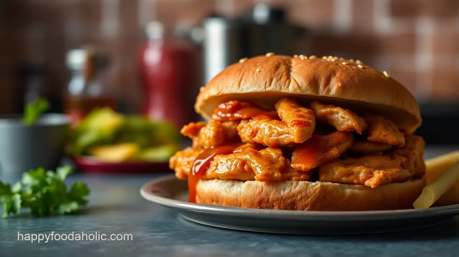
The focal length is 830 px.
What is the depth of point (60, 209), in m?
0.811
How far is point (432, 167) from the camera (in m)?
0.854
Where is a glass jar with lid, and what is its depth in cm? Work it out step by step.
Pixel: (86, 83)
Opposite edges: (76, 124), (89, 46)
Size in the image = √((89 - 76)² + (124 - 46)²) = 79 px
Physical size ≈ 12.5 cm
Depth = focal length · physical size / size in the image = 830 · 12.5 / 79 = 131.3 cm
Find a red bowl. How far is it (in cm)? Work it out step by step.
Pixel: (120, 166)
Opposite edges: (76, 164), (169, 169)
Size in the image = √((169 - 76)² + (169 - 164)²) = 93 px
Physical size ≈ 12.2 cm
Depth = focal length · physical size / size in the image = 830 · 12.2 / 93 = 108.9 cm
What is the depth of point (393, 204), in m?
0.761
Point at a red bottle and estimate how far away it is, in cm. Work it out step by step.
Pixel: (168, 76)
Opposite edges: (159, 22), (177, 126)
Size in the image = √((177 - 159)² + (126 - 22)²) = 106 px
Physical size ≈ 20.2 cm
Depth = focal length · physical size / size in the image = 830 · 20.2 / 106 = 158.2 cm
